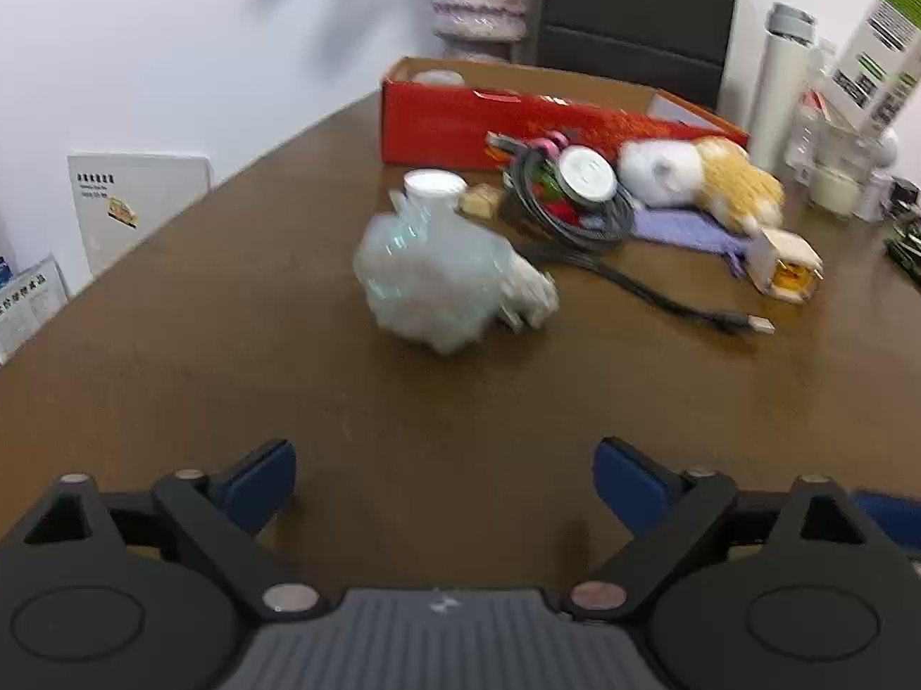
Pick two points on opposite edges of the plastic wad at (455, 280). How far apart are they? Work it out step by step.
Actual size ≈ 5.1 cm
Opposite edges: (427, 344), (480, 226)
Apparent size = √((480 − 427)² + (344 − 226)²) = 129 px
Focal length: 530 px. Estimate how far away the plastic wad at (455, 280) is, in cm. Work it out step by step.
Distance = focal length × actual size / apparent size = 530 × 5.1 / 129 = 21.0 cm
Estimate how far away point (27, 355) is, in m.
0.19
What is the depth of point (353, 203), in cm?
34.7
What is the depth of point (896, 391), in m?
0.22
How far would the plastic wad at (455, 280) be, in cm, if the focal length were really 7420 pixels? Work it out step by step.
Distance = focal length × actual size / apparent size = 7420 × 5.1 / 129 = 293.3 cm
